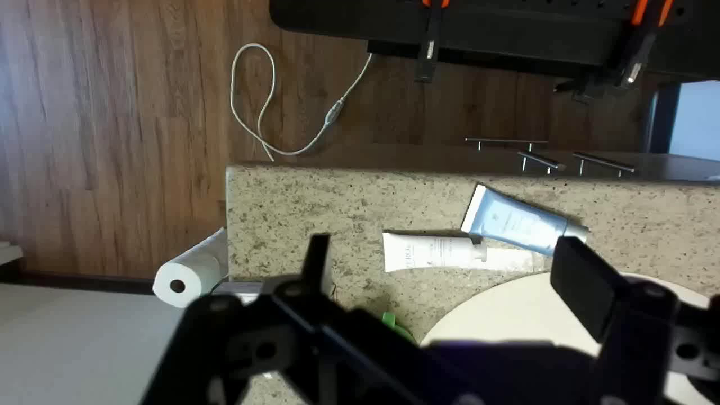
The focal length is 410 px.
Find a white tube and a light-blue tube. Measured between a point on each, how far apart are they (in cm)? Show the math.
White tube: pixel (413, 252), depth: about 45.0 cm
Light-blue tube: pixel (501, 218), depth: about 43.5 cm
Gap across the image: about 9.8 cm
Depth gap = 45.0 - 43.5 = 1.5 cm
Straight-line distance = sqrt(gap across the image^2 + depth gap^2) = sqrt(9.8^2 + 1.5^2) = 9.9 cm
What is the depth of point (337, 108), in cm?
118.2
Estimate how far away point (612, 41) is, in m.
0.425
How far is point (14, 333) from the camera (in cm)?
109.0
